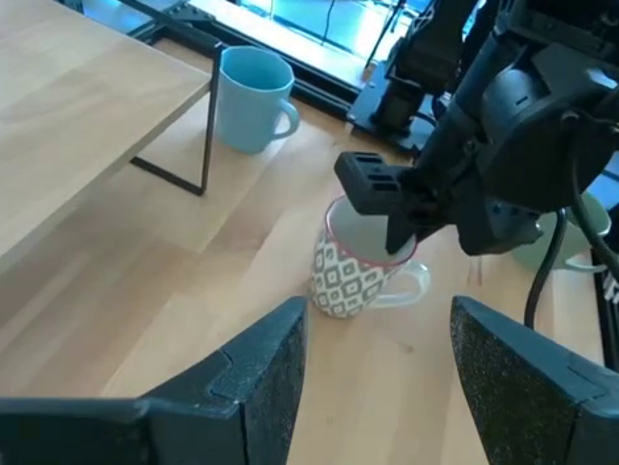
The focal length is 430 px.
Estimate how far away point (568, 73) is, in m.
0.22
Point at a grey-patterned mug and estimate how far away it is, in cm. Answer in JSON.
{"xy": [356, 266], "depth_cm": 35.8}
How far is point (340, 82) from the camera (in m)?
0.68
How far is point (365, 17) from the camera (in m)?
2.97
